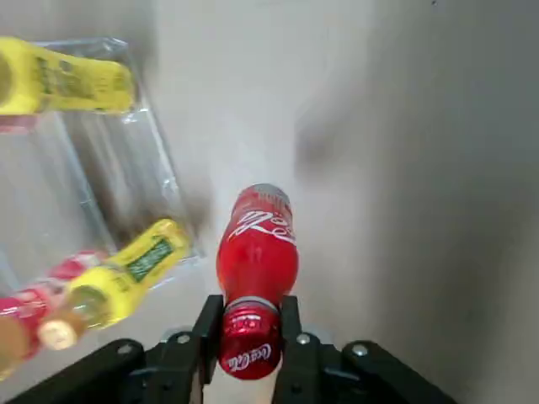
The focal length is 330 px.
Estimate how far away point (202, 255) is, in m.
0.487
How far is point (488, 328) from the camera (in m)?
0.450
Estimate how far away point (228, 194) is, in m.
0.454
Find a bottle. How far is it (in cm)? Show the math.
Position in the image: (255, 252)
Edge pixels: (218, 281), (295, 281)
Span in pixels = 295 − 218 = 77 px
Physical span ≈ 4.3 cm
Distance from the camera = focal length × physical span / span in pixels = 330 × 4.3 / 77 = 18.4 cm
